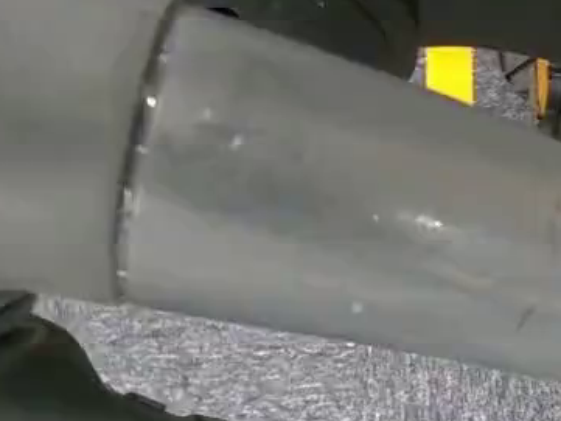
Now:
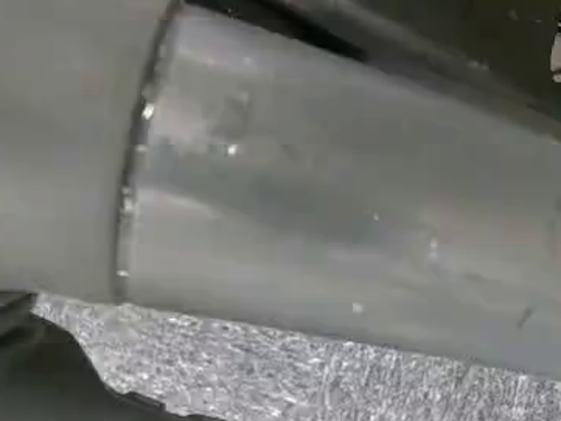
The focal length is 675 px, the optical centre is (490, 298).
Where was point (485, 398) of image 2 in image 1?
[534, 404]
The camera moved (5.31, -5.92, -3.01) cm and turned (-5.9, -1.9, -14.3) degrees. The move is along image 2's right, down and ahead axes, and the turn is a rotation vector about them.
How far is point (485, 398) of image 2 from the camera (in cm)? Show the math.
In image 1: (534, 404)
Lens distortion: small
Without the rotation = (534, 404) rotated by (5.9, 1.9, 14.3) degrees = (537, 345)
Parallax in y = 345 - 398 = -53 px
Pixels from centre = 345 - 298 = 47 px
Depth = (focal length * move down - pixels from centre * move ahead) / parallax = (675 * (-5.92) - 47 * (-3.01)) / (-53) = (-3996 - (-141.47)) / (-53) = -3854.53 / (-53) = 72.7 cm
